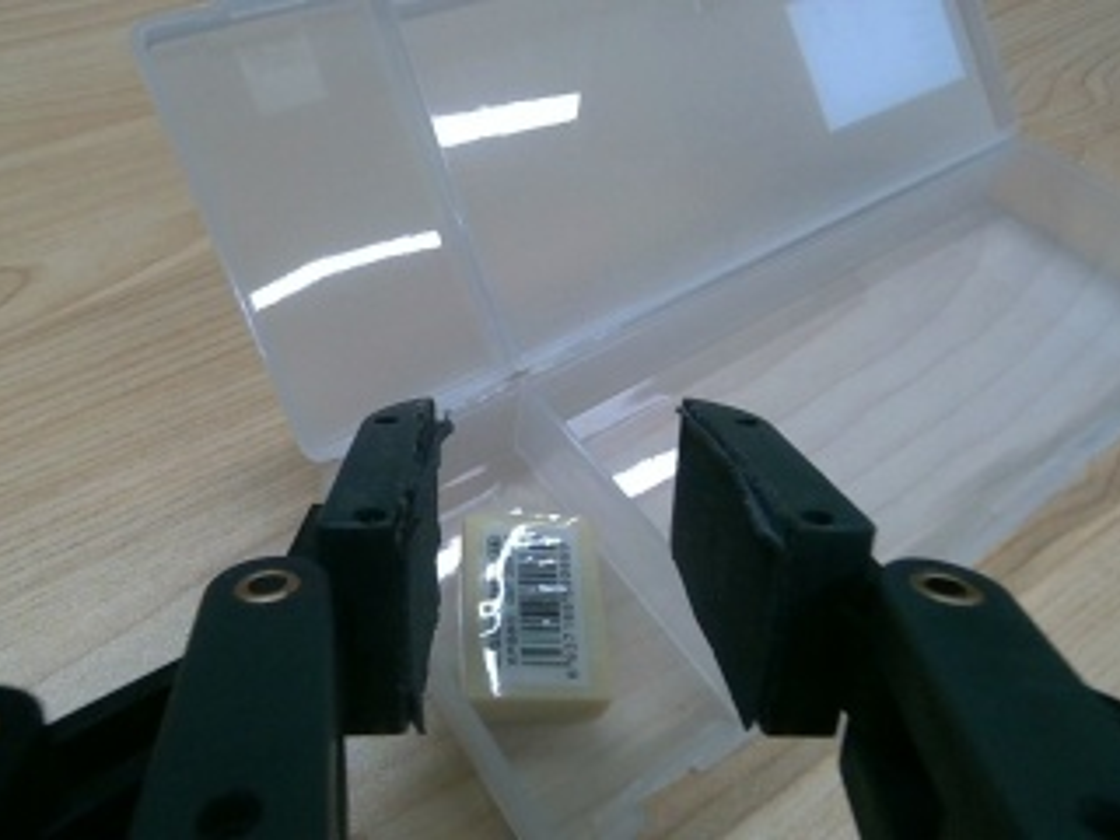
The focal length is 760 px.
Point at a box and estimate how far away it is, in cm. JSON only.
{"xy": [579, 211], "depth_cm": 14.9}
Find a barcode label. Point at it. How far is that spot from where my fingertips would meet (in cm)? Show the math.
Where the fingertips would meet: pixel (548, 470), depth ~ 11.4 cm
Barcode label: pixel (530, 568), depth ~ 12.8 cm
Ahead = object depth - fingertip depth = 12.8 - 11.4 = 1.4 cm
Right of the fingertips ~ -0.2 cm
Down from the fingertips ~ 1.7 cm
Straight-line distance = sqrt(ahead**2 + right**2 + down**2) = sqrt(1.4**2 + (-0.2)**2 + 1.7**2) = 2.2 cm
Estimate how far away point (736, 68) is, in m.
0.167
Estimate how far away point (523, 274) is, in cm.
14.4
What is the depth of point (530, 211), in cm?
14.4
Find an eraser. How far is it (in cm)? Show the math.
Pixel: (537, 677)
Opposite edges: (533, 516), (533, 719)
Size in the image = 719 - 516 = 203 px
Real size ~ 3.3 cm
Depth = focal length * real size / size in the image = 760 * 3.3 / 203 = 12.4 cm
